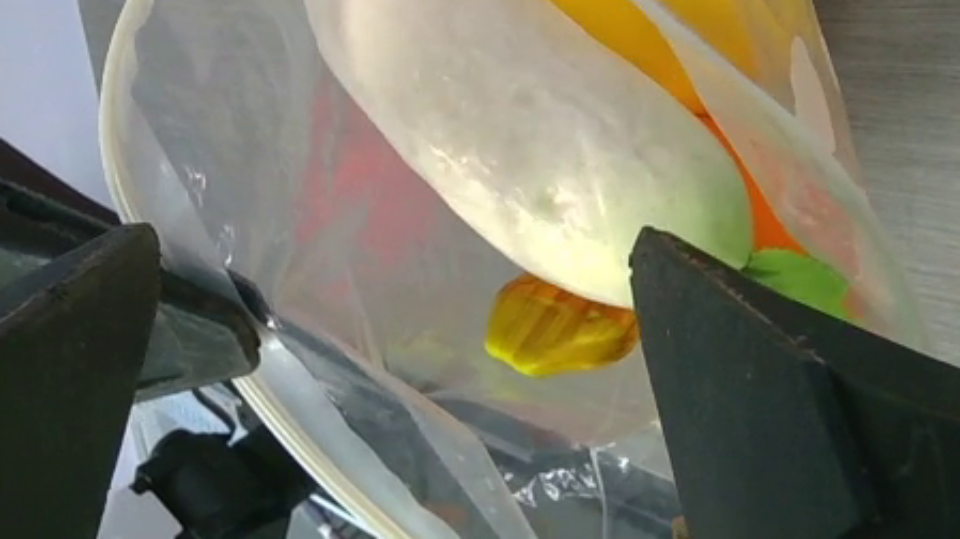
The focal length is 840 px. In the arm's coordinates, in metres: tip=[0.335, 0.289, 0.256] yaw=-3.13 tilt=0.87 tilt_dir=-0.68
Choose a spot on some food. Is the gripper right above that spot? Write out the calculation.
Food: at (552, 146)
Going straight down, the gripper lands at: (458, 213)
Gap right in the picture ≈ 0.016 m
Gap up in the picture ≈ 0.016 m
Picture right, in the arm's axes = (cos(yaw), sin(yaw)) = (cos(-3.13), sin(-3.13)) = (-1.000, -0.012)
Picture up, in the arm's axes = (-sin(yaw), cos(yaw)) = (0.012, -1.000)
Move = gap right × picture right + gap up × picture up = 0.016 × (-1.000, -0.012) + 0.016 × (0.012, -1.000) = (-0.016, -0.016) m
New position = tip + move = (0.335, 0.289) + (-0.016, -0.016) = (0.319, 0.273) m
Length of the move = √((-0.016)² + (-0.016)²) = 0.023 m
Lined up (within 0.02 m)? 0.023 ≥ 0.02, so no
